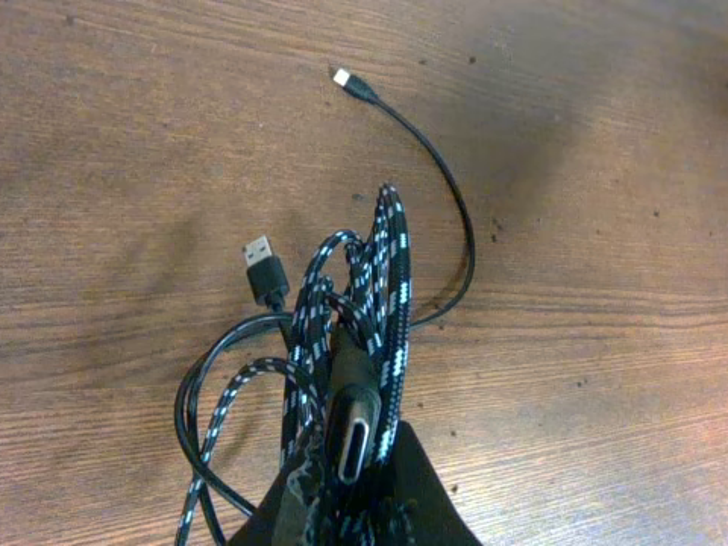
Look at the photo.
| the point at [323, 513] depth (from camera) | 6.2cm |
| depth reading for the point at [463, 287] | 29.8cm |
| front-most of the point at [648, 413], the point at [401, 320] | the point at [401, 320] |
| distance the point at [645, 153] to the point at [323, 513] | 46.7cm |
| the point at [499, 284] z-depth | 31.4cm |
| distant one of the point at [645, 153], the point at [111, 141] | the point at [645, 153] |
